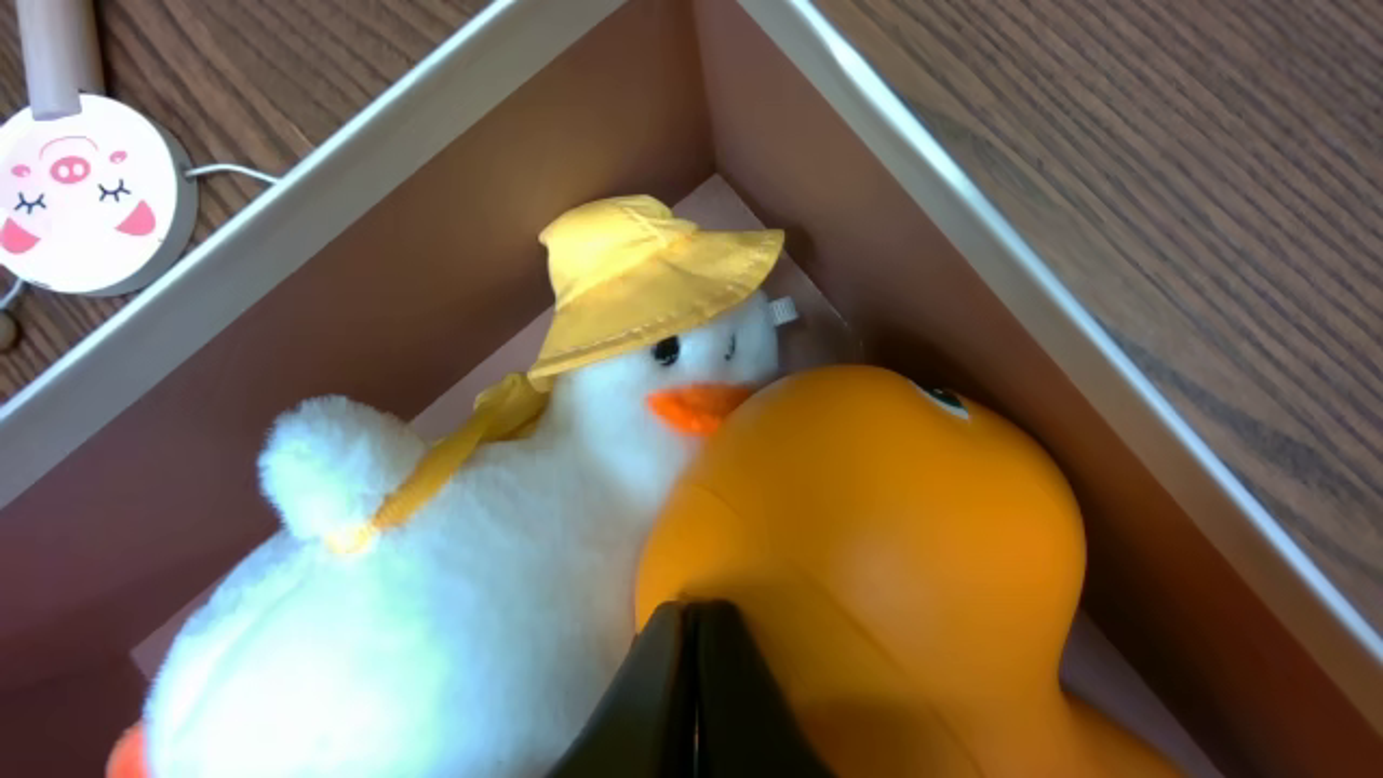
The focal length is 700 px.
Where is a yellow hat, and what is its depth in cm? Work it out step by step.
Position in the image: (651, 273)
Edge pixels: (622, 197), (666, 335)
Apparent size = sqrt((666 - 622)^2 + (335 - 197)^2) = 145 px
Real size ≈ 2.8 cm
Distance = focal length * real size / apparent size = 700 * 2.8 / 145 = 13.5 cm
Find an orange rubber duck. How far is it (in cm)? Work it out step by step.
Position in the image: (871, 517)
Edge pixels: (640, 572), (1083, 572)
Apparent size = 1083 - 640 = 443 px
Real size ≈ 6.8 cm
Distance = focal length * real size / apparent size = 700 * 6.8 / 443 = 10.7 cm
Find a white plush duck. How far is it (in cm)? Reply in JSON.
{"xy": [400, 649], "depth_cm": 10.7}
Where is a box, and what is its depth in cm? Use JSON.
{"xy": [368, 282], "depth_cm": 11.1}
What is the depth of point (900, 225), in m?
0.094
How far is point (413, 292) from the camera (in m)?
0.122
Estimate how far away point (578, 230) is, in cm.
13.2
